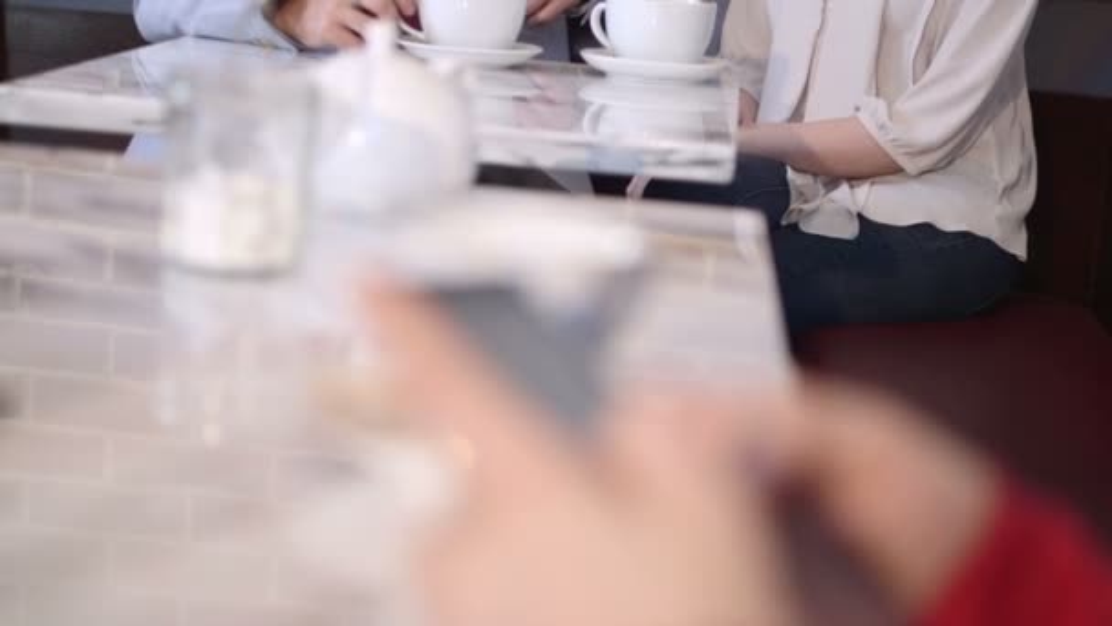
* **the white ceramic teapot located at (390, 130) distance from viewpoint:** 185 centimeters.
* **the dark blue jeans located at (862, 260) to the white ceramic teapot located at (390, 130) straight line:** 100 centimeters.
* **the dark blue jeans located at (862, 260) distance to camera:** 274 centimeters.
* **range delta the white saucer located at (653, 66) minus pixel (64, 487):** 106 centimeters.
